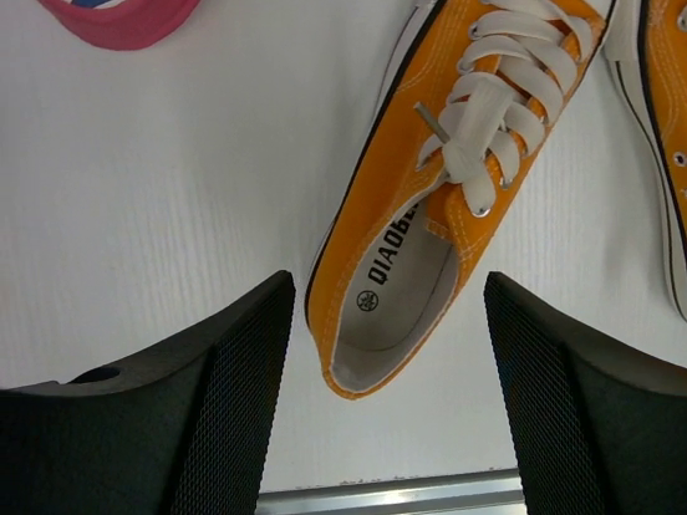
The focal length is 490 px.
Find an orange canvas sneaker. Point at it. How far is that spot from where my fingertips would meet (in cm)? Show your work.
Where the fingertips would meet: pixel (388, 289), depth: about 14.9 cm
Orange canvas sneaker: pixel (502, 36), depth: about 20.6 cm
Ahead = object depth - fingertip depth = 20.6 - 14.9 = 5.7 cm
Right of the fingertips: about 4.7 cm
Down from the fingertips: about -10.0 cm
Straight-line distance = sqrt(ahead^2 + right^2 + down^2) = sqrt(5.7^2 + 4.7^2 + (-10.0)^2) = 12.4 cm
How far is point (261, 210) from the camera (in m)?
0.259
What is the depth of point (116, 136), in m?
0.244
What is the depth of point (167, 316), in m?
0.264
